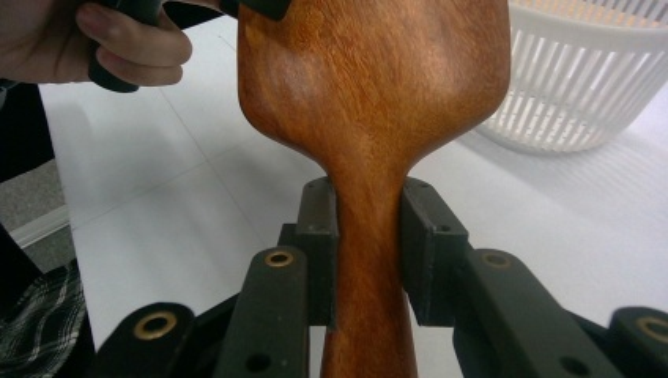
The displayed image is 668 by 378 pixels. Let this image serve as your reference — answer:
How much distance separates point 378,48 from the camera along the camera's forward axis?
8.4 cm

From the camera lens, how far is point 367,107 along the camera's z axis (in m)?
0.084

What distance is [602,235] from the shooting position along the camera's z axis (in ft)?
0.674

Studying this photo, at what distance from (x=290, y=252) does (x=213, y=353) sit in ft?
0.076

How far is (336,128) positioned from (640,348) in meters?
0.069

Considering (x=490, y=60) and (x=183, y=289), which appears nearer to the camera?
(x=490, y=60)

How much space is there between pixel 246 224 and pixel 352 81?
0.567 ft

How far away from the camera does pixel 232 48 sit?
39.5cm

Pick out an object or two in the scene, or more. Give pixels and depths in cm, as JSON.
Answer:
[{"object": "handle", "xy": [367, 260], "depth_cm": 8.5}]

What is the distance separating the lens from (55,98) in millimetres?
357

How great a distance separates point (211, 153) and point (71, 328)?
0.178m

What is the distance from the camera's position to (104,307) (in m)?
0.206

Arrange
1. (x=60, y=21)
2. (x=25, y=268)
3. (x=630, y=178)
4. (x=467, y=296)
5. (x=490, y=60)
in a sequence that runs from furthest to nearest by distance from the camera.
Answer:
(x=25, y=268) → (x=630, y=178) → (x=60, y=21) → (x=490, y=60) → (x=467, y=296)

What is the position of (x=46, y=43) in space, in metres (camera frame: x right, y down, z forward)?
(-0.150, -0.076, 0.178)

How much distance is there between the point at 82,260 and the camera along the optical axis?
22.9cm

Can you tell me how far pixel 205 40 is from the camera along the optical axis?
413 mm

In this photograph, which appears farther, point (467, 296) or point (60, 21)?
point (60, 21)

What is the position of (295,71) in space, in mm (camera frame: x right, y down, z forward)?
(-10, -30, 88)
